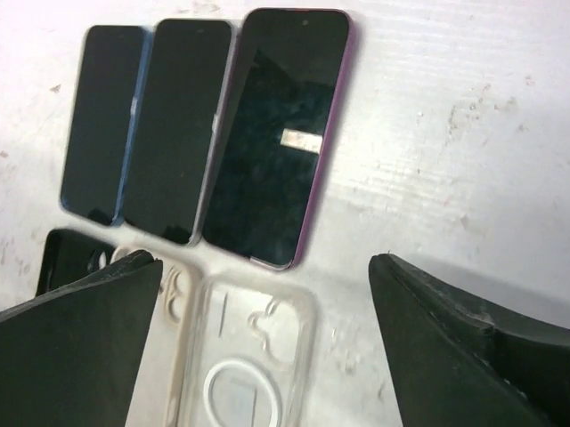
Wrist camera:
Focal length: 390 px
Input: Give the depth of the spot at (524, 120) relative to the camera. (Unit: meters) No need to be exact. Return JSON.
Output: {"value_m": 0.18}
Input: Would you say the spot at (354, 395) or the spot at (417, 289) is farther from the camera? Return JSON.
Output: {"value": "spot at (354, 395)"}
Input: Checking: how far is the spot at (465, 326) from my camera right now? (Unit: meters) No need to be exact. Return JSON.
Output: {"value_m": 0.08}
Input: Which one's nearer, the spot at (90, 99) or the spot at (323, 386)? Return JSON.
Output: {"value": "spot at (323, 386)"}
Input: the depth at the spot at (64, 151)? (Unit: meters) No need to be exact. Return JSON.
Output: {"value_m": 0.31}
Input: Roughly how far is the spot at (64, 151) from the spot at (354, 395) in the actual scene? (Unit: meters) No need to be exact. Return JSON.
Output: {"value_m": 0.29}
